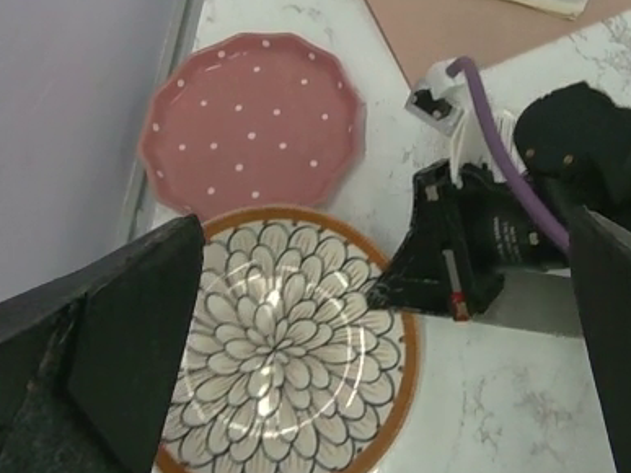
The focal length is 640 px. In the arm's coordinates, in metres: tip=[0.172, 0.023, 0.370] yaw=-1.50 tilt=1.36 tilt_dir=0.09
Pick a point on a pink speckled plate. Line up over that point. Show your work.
Pink speckled plate: at (251, 123)
Spot straight below the gripper: (428, 394)
Error right in the picture ≈ -0.152 m
Error up in the picture ≈ 0.228 m
Picture right, in the arm's axes = (cos(yaw), sin(yaw)) = (cos(-1.50), sin(-1.50)) = (0.071, -0.997)
Picture up, in the arm's axes = (-sin(yaw), cos(yaw)) = (0.997, 0.071)
Move = error right * picture right + error up * picture up = -0.152 * (0.071, -0.997) + 0.228 * (0.997, 0.071) = (0.217, 0.168) m
New position = tip + move = (0.172, 0.023) + (0.217, 0.168) = (0.389, 0.191) m
Distance to move = sqrt(0.217^2 + 0.168^2) = 0.274 m
Lined up to begin with (within 0.02 m)? 0.274 >= 0.02, so no
